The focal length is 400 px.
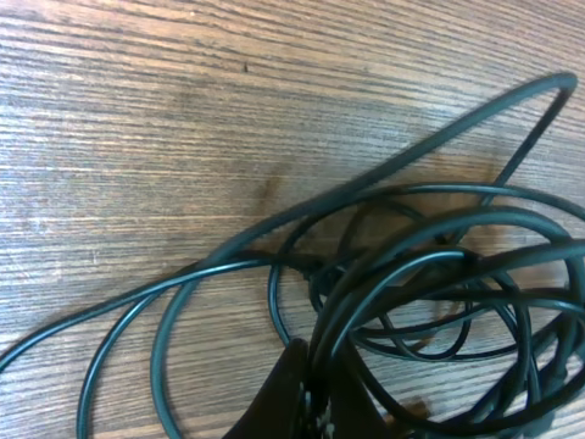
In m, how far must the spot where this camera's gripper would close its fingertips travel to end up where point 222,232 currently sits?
0.062

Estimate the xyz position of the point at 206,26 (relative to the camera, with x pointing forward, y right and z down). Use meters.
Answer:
(0.128, -0.027, -0.062)

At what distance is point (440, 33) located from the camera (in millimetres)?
161

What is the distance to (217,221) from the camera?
140 millimetres

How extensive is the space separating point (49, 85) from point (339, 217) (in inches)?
4.10

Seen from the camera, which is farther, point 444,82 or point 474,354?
point 474,354

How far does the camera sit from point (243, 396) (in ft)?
0.507

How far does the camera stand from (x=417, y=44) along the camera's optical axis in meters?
0.158

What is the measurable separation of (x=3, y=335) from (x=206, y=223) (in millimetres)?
67

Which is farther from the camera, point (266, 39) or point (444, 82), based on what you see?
point (444, 82)

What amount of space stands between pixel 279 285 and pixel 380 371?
0.069m

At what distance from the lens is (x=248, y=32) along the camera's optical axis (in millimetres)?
133

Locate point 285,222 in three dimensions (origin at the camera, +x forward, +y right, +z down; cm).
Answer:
(14.8, -0.2, 0.1)

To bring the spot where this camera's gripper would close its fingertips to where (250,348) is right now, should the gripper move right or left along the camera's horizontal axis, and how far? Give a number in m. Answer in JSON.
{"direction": "left", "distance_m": 0.021}

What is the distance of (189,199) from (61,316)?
5.3 centimetres

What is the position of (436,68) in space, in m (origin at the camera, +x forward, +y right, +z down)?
(0.163, 0.061, -0.064)

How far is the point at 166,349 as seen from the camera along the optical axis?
14.0 cm

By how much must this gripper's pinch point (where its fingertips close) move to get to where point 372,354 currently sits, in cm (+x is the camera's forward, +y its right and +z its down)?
(8.1, 3.1, 2.7)

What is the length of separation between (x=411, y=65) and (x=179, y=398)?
0.156 meters

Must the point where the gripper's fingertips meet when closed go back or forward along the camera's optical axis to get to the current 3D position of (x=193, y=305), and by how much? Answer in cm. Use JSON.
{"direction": "forward", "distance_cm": 4.6}

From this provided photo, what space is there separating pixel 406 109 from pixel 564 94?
0.333 ft

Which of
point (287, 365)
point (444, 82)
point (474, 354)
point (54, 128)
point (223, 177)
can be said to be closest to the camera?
point (287, 365)

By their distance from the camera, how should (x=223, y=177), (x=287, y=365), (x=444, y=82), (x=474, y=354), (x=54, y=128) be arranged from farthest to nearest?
(x=474, y=354), (x=444, y=82), (x=223, y=177), (x=54, y=128), (x=287, y=365)

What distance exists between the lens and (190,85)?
0.130m

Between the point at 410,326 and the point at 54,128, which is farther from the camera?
the point at 410,326

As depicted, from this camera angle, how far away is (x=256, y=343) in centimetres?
15.3

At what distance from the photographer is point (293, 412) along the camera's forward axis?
6.2 centimetres
